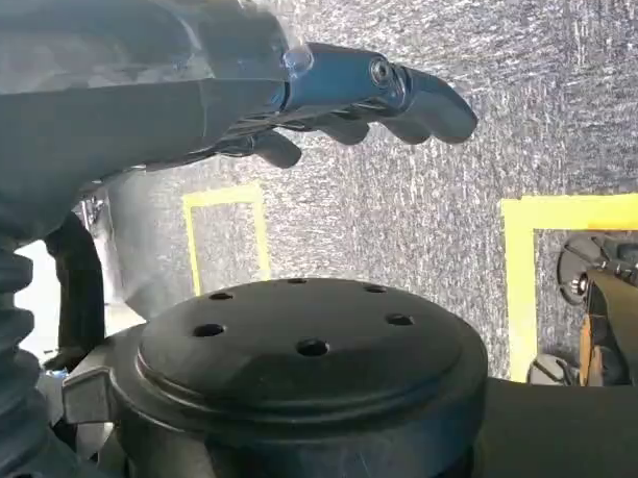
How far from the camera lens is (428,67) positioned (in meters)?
0.661

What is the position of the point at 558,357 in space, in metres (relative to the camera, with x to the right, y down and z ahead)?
(0.300, 0.149, 0.535)

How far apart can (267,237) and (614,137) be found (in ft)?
2.590

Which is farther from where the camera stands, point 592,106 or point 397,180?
point 397,180

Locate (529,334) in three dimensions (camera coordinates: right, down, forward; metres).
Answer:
(0.281, 0.128, 0.575)

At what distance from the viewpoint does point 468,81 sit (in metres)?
0.608

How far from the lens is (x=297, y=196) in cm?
98.0

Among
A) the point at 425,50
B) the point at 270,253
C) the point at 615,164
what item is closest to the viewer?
the point at 615,164

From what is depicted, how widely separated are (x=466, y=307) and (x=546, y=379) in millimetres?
150

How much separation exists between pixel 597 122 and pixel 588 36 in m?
0.097

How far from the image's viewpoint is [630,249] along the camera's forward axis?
0.463 m

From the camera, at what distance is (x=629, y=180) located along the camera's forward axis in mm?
459

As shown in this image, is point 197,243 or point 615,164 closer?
point 615,164

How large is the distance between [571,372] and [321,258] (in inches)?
20.87

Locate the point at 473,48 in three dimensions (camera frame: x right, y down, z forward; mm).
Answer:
(213, -263, 596)

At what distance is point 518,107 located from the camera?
0.553 meters

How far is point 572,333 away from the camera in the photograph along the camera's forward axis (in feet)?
1.725

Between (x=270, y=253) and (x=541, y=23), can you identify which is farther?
(x=270, y=253)

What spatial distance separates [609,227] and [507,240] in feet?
0.427

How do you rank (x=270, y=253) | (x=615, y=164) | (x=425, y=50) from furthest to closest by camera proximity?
(x=270, y=253), (x=425, y=50), (x=615, y=164)

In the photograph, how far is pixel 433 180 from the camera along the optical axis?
0.676 metres

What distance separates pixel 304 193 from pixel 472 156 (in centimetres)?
41.8

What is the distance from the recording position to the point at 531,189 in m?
0.550
